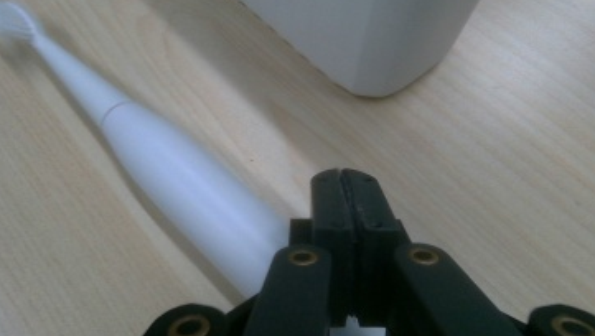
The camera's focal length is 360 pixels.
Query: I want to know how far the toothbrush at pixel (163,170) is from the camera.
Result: 130 mm
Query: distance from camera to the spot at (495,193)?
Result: 140 mm
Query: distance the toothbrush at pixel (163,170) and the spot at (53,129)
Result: 54 mm
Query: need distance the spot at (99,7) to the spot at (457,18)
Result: 162 mm
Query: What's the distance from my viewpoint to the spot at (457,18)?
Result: 138 mm
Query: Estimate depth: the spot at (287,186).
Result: 138 mm
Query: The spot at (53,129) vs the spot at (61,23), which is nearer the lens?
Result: The spot at (53,129)
